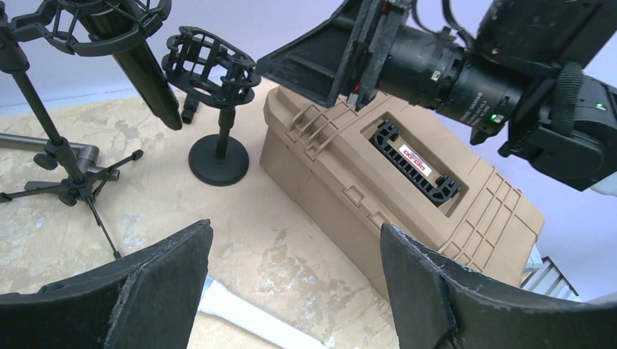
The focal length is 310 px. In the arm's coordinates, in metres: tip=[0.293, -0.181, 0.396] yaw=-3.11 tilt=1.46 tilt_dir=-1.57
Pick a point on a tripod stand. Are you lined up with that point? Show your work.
Tripod stand: at (61, 155)
Spot straight below the gripper: (224, 338)
Offset right in the picture ~ -0.226 m
Offset up in the picture ~ 0.160 m
Picture right, in the arm's axes = (cos(yaw), sin(yaw)) = (cos(-3.11), sin(-3.11)) = (-1.000, -0.032)
Picture up, in the arm's axes = (-sin(yaw), cos(yaw)) = (0.032, -1.000)
Move = offset right * picture right + offset up * picture up = -0.226 * (-1.000, -0.032) + 0.160 * (0.032, -1.000) = (0.231, -0.153) m
New position = tip + move = (0.293, -0.181) + (0.231, -0.153) = (0.524, -0.334) m
Distance to move = sqrt(0.231**2 + (-0.153)**2) = 0.277 m
Lined up (within 0.02 m)? 0.277 >= 0.02, so no
